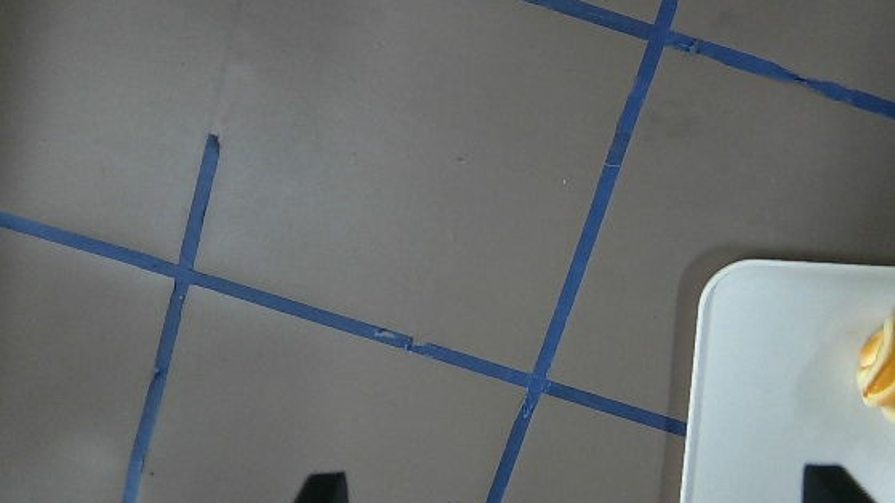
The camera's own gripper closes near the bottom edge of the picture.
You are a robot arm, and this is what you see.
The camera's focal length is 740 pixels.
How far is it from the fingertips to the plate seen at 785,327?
about 35.4 cm

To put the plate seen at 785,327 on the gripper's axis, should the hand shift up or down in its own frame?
down

